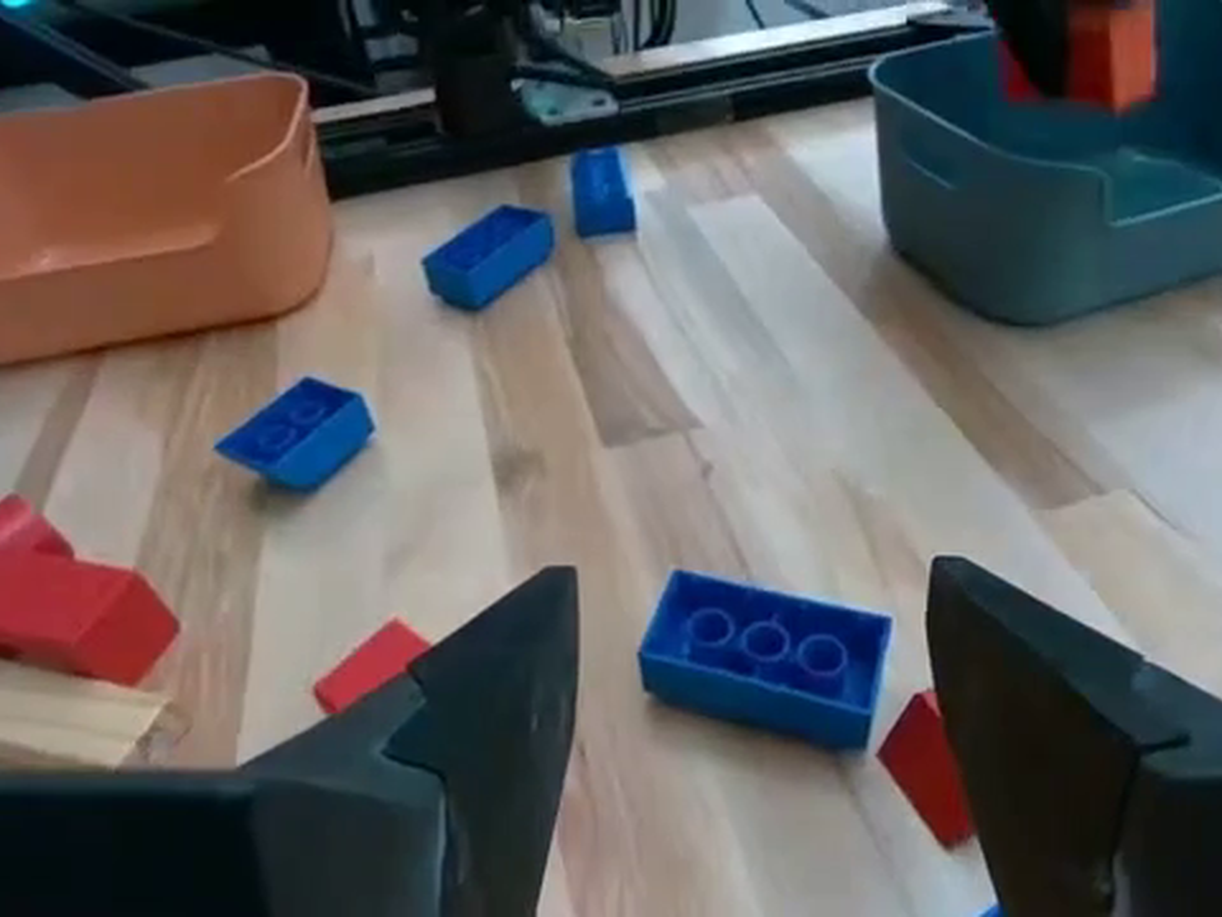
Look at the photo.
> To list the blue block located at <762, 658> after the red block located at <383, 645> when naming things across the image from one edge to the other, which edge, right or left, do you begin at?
Left
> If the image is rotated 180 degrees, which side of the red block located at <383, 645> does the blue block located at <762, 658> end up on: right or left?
Left
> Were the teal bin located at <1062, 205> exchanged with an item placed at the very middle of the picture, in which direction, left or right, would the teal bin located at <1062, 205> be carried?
Left
